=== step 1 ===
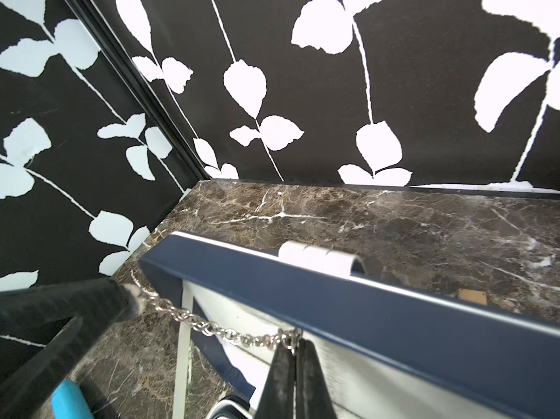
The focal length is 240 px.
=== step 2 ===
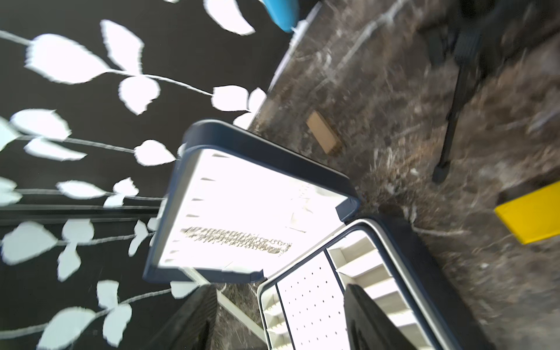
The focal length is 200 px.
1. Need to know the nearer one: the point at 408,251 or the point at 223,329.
The nearer one is the point at 408,251.
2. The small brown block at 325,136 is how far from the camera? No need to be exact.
The camera is 30 centimeters from the small brown block at 325,136.
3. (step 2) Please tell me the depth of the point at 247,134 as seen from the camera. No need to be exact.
It's 14 centimeters away.
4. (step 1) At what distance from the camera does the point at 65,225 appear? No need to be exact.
Approximately 52 centimeters.
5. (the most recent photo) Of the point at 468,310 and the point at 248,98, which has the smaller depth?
The point at 468,310 is closer.
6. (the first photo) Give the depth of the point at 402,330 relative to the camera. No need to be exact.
7 centimeters.
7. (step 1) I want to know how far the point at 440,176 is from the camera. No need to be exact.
Roughly 37 centimeters from the viewpoint.
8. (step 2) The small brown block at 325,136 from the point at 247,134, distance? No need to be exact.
Close to 19 centimeters.
